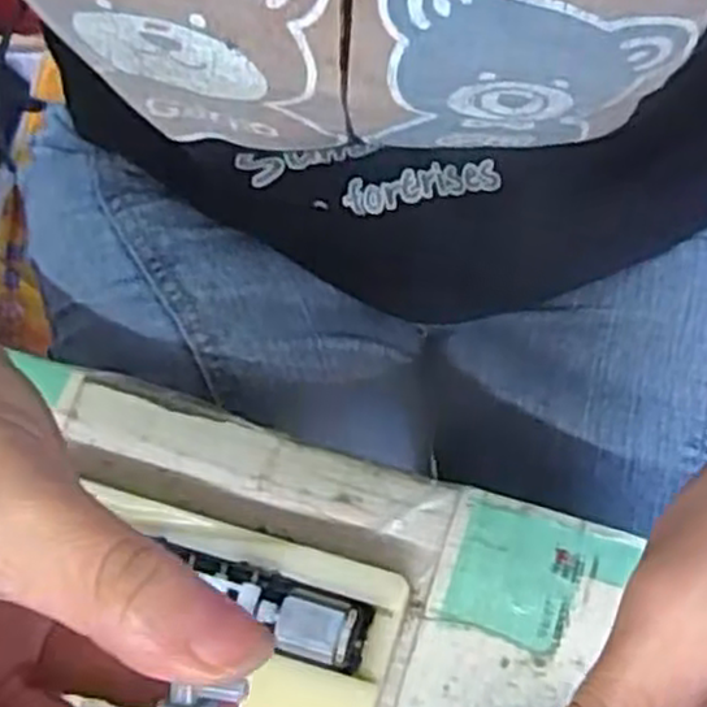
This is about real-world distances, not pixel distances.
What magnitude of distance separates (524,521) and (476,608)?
3.4 cm

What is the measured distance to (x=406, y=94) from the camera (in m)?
0.233

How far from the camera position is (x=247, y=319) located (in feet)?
1.247

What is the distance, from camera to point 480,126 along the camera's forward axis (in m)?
0.251

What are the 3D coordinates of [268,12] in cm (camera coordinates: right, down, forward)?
(-1.8, -7.6, 21.8)

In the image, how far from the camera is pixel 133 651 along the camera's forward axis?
0.475ft

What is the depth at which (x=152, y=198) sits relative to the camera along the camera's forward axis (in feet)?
1.320

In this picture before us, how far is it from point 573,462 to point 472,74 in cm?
19.3

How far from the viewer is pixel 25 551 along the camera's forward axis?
150mm

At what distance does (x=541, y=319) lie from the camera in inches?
15.88

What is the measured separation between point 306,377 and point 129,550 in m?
0.224

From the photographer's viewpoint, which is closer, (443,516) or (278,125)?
(278,125)

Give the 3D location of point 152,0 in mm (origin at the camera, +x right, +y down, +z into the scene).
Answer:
(-45, -79, 220)

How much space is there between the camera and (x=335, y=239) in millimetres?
545

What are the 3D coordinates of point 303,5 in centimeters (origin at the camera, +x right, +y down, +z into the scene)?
(-1.0, -7.7, 21.6)

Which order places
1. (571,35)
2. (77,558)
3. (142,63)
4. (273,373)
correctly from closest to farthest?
(77,558)
(571,35)
(142,63)
(273,373)

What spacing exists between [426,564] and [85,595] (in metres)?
0.167

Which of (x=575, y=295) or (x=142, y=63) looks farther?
(x=575, y=295)

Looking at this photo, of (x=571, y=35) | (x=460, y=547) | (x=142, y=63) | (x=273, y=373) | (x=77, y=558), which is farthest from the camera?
(x=273, y=373)

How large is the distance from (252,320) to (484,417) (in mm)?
112

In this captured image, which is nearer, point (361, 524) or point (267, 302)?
point (361, 524)

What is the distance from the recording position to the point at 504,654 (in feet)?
0.935
